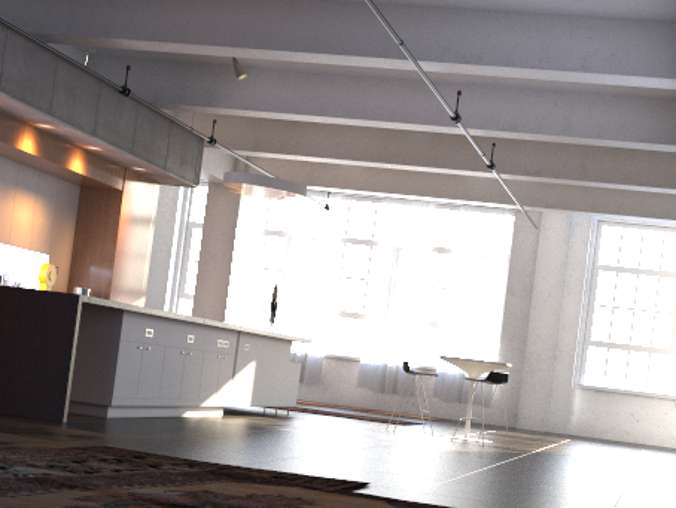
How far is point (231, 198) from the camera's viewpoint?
21305mm

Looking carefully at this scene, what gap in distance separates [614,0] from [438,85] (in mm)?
3986

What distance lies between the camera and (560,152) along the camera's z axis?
56.9 ft

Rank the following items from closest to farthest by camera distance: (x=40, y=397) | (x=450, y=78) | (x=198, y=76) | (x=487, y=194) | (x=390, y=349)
(x=40, y=397), (x=450, y=78), (x=198, y=76), (x=487, y=194), (x=390, y=349)

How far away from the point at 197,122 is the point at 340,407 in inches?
228

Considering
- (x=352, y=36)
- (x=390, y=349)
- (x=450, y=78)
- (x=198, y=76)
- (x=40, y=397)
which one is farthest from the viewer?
(x=390, y=349)

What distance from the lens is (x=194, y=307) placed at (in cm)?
2125

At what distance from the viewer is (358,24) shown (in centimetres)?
1210

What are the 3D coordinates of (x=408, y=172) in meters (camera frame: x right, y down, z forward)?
(1.11, -1.28, 20.76)

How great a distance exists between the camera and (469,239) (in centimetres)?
2318

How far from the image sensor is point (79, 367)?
11.1 metres

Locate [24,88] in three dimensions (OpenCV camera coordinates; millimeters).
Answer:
(-2893, -1517, 12422)

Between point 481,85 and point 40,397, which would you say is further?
point 481,85

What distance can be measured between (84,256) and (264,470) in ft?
29.0

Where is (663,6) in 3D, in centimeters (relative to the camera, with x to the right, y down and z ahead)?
(271, -205, 1104)

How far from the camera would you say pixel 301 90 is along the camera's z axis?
15.2m

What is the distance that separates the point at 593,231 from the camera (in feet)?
75.0

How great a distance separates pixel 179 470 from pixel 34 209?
28.5 feet

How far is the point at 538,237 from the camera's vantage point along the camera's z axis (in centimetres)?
2289

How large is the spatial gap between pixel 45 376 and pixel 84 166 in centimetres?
534

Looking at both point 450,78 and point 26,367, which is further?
point 450,78

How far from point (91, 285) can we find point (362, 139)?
4.36 metres

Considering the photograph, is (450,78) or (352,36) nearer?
(352,36)
